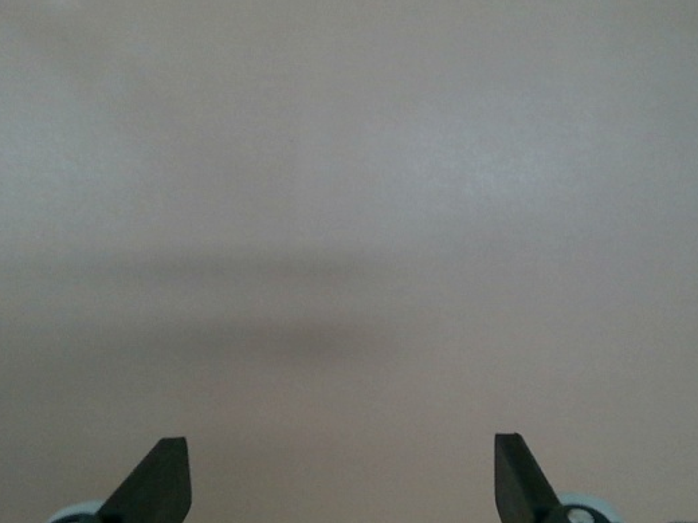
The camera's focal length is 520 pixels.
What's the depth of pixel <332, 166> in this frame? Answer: 23.8 inches
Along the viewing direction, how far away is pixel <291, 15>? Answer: 23.3 inches
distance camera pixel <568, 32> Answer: 22.3 inches
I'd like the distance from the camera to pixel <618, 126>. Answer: 22.5 inches
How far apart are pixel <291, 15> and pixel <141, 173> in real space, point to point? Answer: 10.0 inches
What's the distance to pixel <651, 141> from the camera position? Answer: 22.5 inches
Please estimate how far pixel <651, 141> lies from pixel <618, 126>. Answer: 1.7 inches
